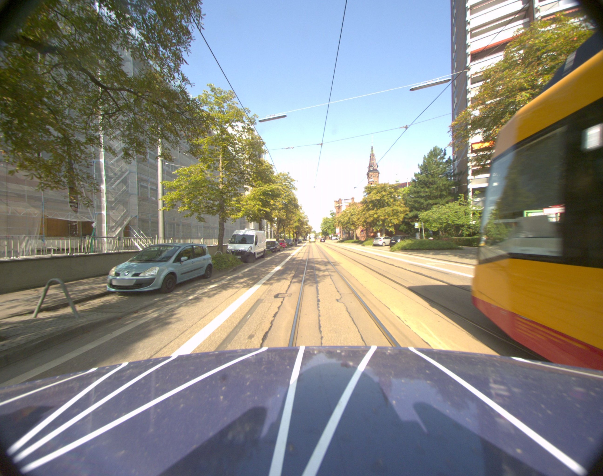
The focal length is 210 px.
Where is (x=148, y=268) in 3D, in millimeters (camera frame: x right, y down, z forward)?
(-4775, 863, 6536)

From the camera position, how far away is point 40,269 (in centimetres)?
720

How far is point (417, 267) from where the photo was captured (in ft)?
34.1

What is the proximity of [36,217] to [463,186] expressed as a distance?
42.5 meters

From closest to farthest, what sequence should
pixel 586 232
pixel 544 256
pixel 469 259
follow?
pixel 544 256 < pixel 469 259 < pixel 586 232

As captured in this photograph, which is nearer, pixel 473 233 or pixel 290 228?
pixel 473 233

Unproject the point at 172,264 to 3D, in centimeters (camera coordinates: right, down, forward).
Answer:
(-433, 81, 705)

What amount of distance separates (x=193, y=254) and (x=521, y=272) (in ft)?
43.0

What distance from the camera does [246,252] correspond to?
14.7 m

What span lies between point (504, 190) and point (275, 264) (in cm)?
2997

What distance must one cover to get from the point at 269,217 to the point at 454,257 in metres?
17.2

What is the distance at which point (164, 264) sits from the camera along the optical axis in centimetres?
690

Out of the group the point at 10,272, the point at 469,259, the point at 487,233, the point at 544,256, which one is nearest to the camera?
the point at 10,272

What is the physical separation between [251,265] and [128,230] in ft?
51.4

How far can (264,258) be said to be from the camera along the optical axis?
19.0m

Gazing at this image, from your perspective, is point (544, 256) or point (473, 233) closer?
point (544, 256)

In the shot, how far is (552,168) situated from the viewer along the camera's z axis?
959 centimetres

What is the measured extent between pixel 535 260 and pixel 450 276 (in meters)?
5.32

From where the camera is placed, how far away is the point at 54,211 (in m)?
14.5

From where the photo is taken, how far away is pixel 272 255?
22118mm

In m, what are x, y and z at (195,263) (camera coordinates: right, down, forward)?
(-4.21, 0.89, 8.30)

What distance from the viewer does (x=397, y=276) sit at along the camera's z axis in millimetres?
8333

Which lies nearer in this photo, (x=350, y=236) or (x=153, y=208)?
(x=153, y=208)
